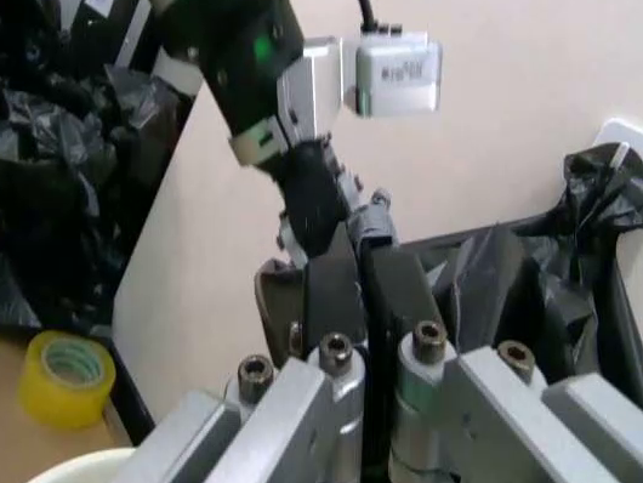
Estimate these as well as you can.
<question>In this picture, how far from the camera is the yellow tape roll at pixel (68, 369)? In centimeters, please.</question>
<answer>57.8 cm</answer>
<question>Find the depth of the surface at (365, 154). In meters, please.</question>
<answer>0.508 m</answer>
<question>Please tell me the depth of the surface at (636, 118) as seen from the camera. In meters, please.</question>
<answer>0.367 m</answer>
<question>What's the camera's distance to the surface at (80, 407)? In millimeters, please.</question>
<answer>535 mm</answer>
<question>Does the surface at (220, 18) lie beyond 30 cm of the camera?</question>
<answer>No</answer>
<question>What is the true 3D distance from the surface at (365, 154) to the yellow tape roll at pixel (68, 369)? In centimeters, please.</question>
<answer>49.7 cm</answer>
